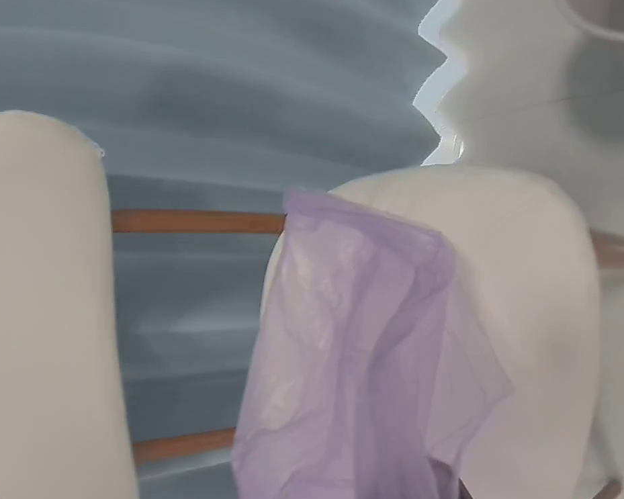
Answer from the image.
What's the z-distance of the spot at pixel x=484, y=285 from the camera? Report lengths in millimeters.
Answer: The depth is 129 millimeters.
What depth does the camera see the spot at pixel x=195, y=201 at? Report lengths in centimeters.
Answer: It's roughly 49.7 centimeters from the lens.
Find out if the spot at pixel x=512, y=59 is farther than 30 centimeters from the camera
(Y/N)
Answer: Y.
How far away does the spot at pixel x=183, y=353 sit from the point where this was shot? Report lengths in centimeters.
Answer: 52.3 centimeters.
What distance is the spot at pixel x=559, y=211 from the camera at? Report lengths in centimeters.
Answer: Close to 11.3 centimeters.
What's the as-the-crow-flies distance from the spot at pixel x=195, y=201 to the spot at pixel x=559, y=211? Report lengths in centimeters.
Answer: About 46.5 centimeters.
